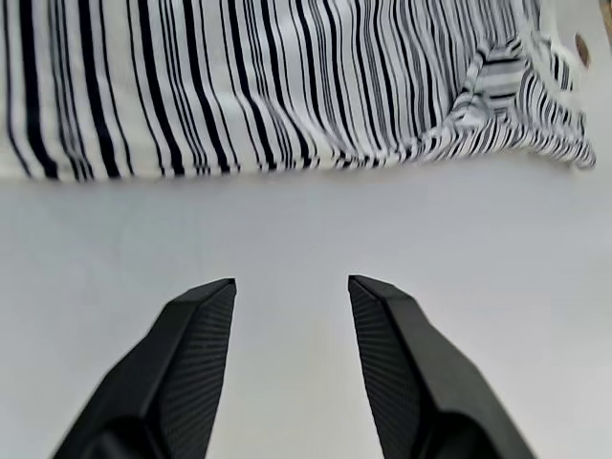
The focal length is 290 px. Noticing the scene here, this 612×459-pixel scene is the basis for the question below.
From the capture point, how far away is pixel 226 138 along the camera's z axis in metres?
0.137

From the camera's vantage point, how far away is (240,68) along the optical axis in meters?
0.144

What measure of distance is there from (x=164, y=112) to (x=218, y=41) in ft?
0.154

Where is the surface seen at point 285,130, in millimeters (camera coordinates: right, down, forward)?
(-9, -62, 150)

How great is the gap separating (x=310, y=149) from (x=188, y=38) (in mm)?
74

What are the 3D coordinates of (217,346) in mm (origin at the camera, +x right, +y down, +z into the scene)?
(-25, 27, 83)

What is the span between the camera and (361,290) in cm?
8.7

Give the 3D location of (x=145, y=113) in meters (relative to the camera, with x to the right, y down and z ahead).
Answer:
(-0.067, -0.058, 0.123)

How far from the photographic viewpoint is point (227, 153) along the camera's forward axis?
13.8 cm

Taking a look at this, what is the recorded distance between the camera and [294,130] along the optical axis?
0.152 meters

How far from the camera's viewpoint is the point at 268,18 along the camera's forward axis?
15.3 centimetres

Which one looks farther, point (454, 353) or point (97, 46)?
point (97, 46)

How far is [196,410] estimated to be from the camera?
0.069 m

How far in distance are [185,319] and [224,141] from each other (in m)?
0.097

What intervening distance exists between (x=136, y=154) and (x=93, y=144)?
15 millimetres

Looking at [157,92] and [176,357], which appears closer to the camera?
[176,357]

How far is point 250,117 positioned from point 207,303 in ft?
0.337

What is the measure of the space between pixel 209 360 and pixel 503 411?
0.214 feet

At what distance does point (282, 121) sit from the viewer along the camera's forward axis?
0.150m

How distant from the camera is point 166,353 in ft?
0.196
